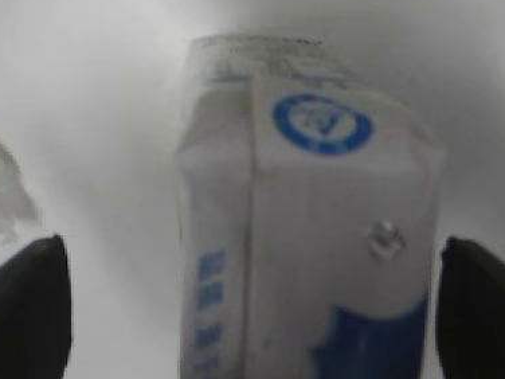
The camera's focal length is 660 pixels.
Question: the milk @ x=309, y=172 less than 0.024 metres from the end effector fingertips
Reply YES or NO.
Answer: NO

